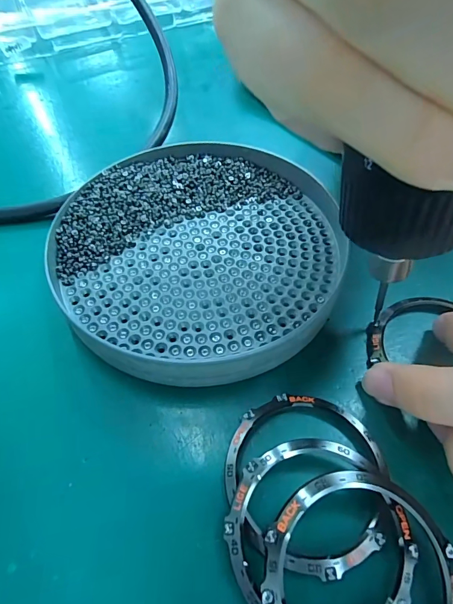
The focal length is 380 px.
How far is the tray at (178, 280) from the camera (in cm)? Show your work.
Endpoints: (44, 263), (347, 263)
True span ≈ 12.3 cm
Span in pixels = 347 - 44 = 303 px
Depth = focal length × true span / span in pixels = 380 × 12.3 / 303 = 15.4 cm
